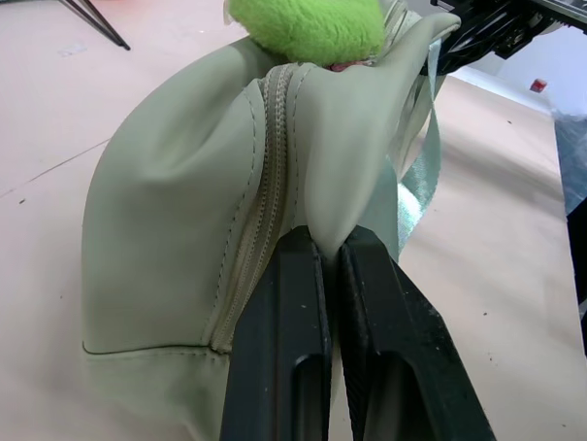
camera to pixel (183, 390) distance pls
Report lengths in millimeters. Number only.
115
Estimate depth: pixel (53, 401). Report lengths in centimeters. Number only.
16.8
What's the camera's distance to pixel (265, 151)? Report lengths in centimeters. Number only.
10.0
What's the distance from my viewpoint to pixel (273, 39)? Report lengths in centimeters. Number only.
11.6
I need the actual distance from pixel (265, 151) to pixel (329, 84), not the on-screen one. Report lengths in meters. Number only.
0.024
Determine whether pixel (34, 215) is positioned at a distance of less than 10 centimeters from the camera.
Nope
